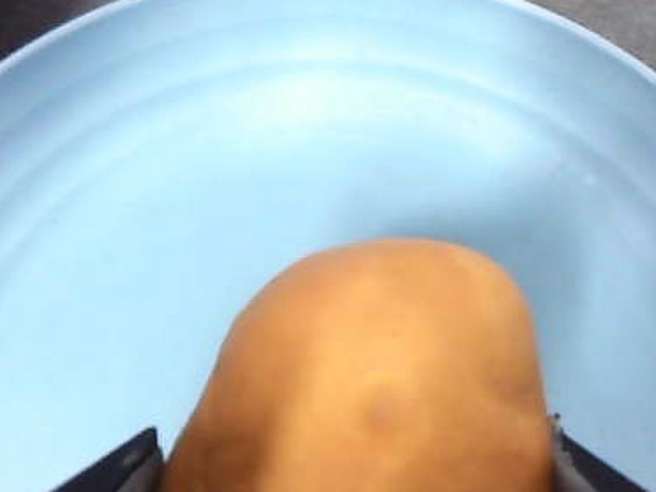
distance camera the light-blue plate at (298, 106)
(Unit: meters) About 0.171 m.
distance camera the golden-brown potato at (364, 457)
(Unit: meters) About 0.095 m.
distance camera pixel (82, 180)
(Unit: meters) About 0.170 m.
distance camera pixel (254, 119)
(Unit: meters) About 0.171 m.
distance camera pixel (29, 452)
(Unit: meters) About 0.161 m.
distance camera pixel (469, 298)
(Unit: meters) About 0.113 m.
